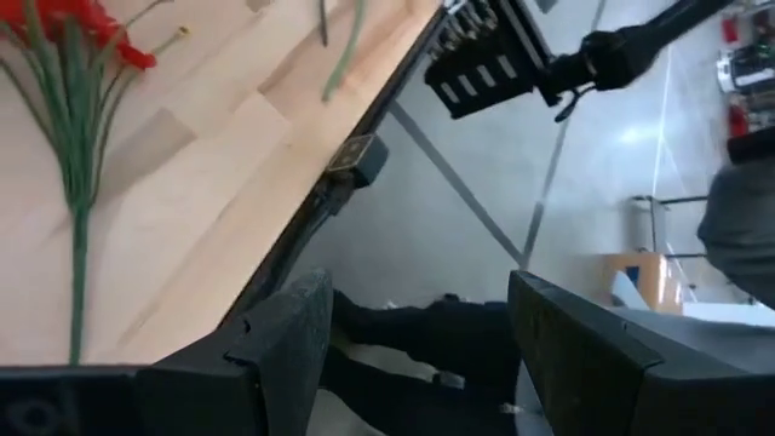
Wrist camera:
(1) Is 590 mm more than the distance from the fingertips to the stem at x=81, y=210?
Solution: yes
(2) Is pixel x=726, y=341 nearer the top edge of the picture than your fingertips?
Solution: no
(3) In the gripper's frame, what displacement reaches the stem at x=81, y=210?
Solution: left by 212 mm / down by 24 mm / forward by 143 mm
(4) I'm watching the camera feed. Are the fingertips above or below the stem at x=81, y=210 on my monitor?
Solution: below
